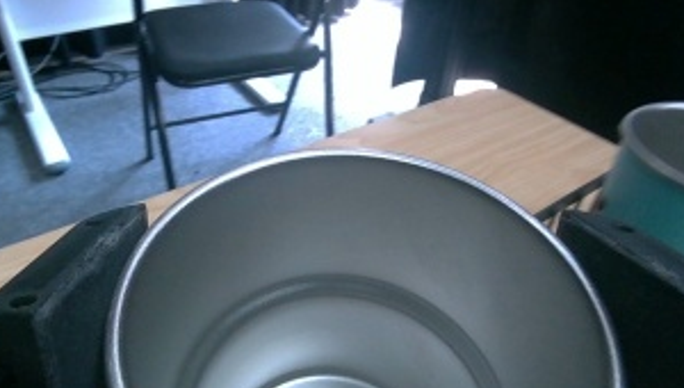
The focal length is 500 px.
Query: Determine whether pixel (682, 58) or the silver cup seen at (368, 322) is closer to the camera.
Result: The silver cup seen at (368, 322)
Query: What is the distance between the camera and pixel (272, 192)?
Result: 3.6 in
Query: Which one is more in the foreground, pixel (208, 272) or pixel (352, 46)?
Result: Pixel (208, 272)
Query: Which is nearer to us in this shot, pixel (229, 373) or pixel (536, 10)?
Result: Pixel (229, 373)
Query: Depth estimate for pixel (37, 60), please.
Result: 68.8 in
